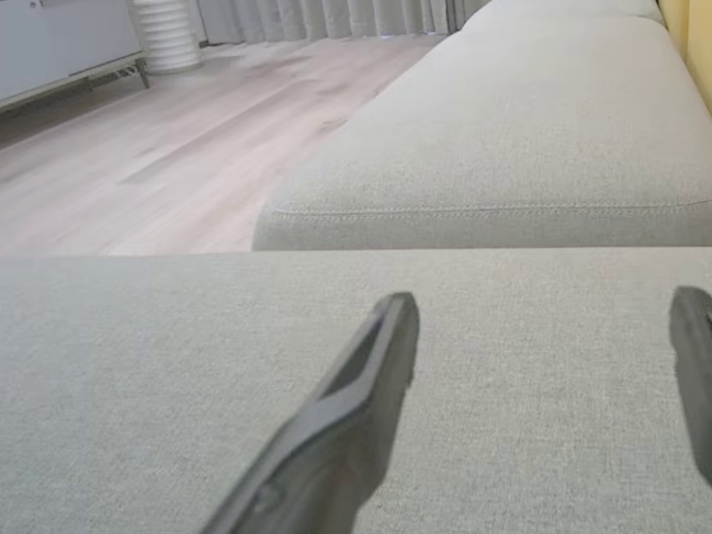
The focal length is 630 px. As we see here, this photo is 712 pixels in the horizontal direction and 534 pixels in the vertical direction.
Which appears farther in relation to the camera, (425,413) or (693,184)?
(693,184)

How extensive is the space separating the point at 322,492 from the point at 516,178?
0.61 meters

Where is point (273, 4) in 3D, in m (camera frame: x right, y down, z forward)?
(-0.480, -1.607, 4.075)

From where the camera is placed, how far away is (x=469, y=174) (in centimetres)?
67.6

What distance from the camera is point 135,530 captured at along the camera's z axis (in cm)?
30.3

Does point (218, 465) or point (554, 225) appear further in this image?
point (554, 225)

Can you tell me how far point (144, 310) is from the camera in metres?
0.49

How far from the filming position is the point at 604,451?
0.26 metres

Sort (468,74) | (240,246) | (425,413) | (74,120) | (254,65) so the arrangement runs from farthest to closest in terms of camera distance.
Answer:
1. (254,65)
2. (74,120)
3. (240,246)
4. (468,74)
5. (425,413)

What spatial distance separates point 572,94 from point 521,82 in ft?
0.37

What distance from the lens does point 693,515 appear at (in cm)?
22.3

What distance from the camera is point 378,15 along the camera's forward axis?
3.85 metres

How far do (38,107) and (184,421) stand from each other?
10.733ft

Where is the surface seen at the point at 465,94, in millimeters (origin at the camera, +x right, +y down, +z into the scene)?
(156, -251, 901)

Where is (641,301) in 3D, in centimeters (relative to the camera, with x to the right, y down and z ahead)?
(17.2, 2.2, 35.7)

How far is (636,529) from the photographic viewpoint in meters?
0.23

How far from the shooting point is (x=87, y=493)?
13.06 inches

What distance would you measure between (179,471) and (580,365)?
0.657ft

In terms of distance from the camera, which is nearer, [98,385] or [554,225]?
[98,385]

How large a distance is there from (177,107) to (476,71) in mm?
2100

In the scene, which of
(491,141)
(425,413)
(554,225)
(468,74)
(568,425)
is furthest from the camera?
(468,74)

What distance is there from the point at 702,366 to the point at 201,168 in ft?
6.74

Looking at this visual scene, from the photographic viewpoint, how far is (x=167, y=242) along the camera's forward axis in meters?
1.59
